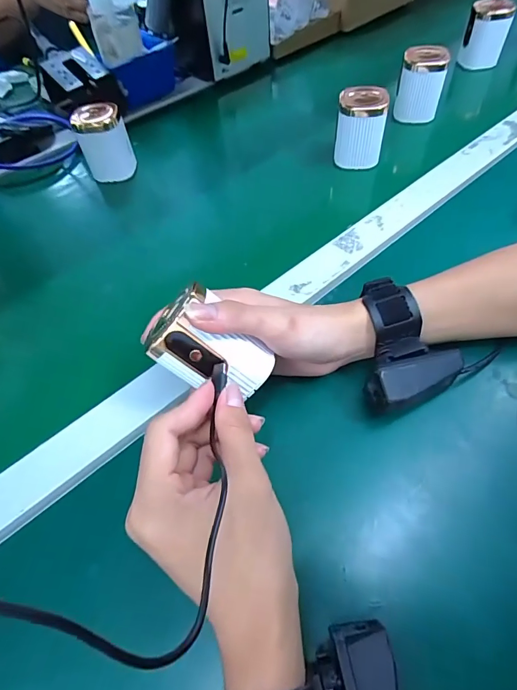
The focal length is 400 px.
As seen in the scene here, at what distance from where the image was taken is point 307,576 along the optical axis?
0.853ft

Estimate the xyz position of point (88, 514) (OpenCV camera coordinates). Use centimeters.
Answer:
(-12.2, 12.1, 28.5)

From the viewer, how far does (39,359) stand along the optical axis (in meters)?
0.550

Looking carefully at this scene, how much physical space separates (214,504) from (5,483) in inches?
7.58

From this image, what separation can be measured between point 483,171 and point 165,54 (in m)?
0.469

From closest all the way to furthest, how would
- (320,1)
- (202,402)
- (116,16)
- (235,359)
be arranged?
(202,402) < (235,359) < (116,16) < (320,1)

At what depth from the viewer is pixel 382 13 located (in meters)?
0.750

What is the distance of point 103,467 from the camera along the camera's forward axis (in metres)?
0.297

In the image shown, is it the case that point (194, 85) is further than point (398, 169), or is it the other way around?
point (398, 169)

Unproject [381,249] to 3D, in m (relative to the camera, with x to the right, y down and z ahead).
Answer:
(0.122, -0.095, 0.397)

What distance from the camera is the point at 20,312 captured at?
21.17 inches

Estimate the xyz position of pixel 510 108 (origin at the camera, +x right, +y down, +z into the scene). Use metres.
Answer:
(0.442, -0.415, 0.700)

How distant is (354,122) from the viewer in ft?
1.457

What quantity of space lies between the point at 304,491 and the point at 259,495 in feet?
0.333

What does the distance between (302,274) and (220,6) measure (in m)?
0.463

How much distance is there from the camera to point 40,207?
0.586 m

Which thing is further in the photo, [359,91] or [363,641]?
[359,91]

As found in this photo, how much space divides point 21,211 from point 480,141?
0.624 metres

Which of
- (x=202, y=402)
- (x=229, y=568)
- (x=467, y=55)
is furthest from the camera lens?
(x=467, y=55)

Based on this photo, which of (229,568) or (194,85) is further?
(194,85)

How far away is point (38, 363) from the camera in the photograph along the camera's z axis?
54.9 centimetres

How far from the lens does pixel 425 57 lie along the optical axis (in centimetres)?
49.7

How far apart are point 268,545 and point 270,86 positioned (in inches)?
28.68
